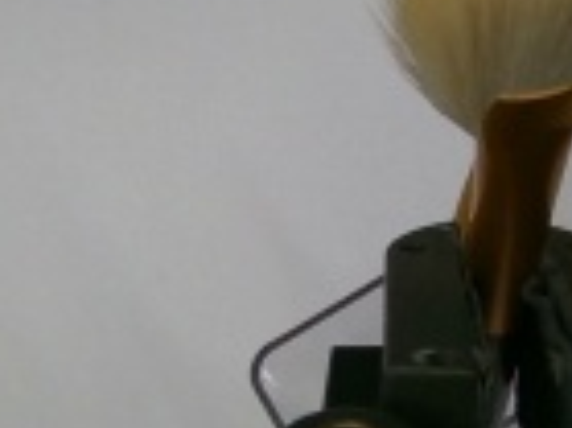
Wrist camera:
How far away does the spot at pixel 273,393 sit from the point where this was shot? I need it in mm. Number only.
206
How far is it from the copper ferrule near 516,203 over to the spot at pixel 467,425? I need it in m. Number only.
0.023
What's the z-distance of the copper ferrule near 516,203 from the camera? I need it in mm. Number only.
85
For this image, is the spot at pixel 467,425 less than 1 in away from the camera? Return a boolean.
false
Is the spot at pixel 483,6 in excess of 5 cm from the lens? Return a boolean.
true
